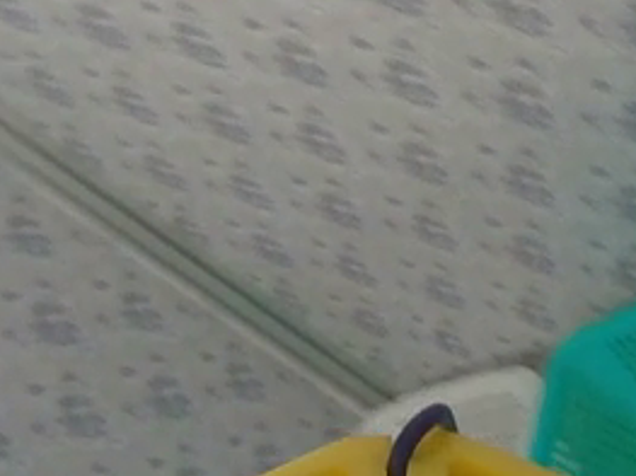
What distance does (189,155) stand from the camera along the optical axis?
86.2 centimetres

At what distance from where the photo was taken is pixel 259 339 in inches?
39.86

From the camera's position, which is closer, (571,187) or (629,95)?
(629,95)

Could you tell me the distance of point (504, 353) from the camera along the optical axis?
93.6 cm

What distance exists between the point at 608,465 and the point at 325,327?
0.35 m

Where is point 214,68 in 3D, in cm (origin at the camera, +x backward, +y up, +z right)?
(-76.0, 13.7, -8.3)

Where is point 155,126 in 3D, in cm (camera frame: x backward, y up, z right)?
(-84.4, 10.0, -14.3)

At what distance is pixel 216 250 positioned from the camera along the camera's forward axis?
969mm

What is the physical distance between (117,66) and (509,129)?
33.5 cm

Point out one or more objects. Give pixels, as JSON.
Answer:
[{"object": "dark purple cable", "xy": [405, 448]}]

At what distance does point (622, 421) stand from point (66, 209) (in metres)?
0.55

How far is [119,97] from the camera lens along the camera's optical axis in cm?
83.1

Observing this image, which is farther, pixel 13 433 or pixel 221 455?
pixel 221 455

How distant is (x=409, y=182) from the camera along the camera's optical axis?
2.570ft

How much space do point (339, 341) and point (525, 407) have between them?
25.7cm

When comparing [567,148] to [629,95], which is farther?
[567,148]

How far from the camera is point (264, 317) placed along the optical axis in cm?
100.8

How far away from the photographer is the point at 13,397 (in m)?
0.86
